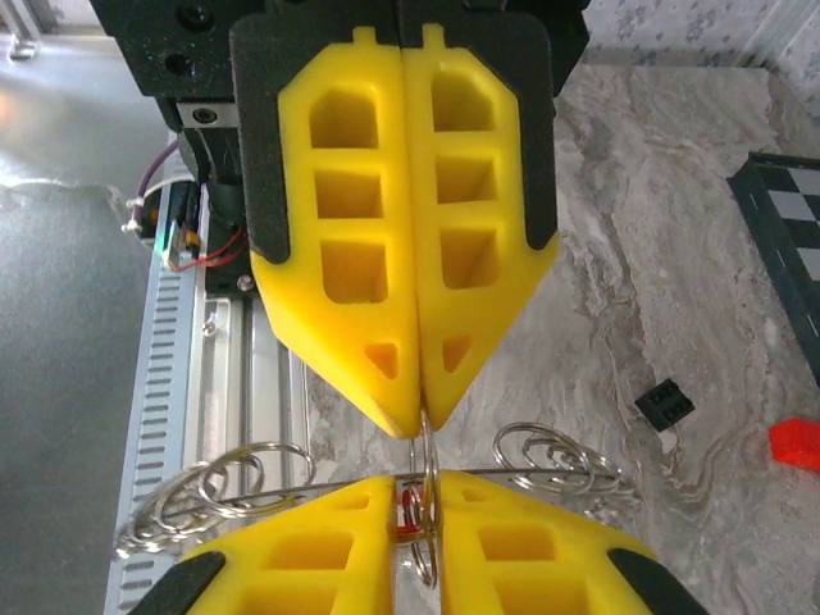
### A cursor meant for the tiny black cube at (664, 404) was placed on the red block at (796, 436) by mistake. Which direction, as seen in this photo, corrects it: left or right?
left

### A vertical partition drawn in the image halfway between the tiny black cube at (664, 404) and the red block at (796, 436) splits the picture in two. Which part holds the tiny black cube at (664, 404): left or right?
left

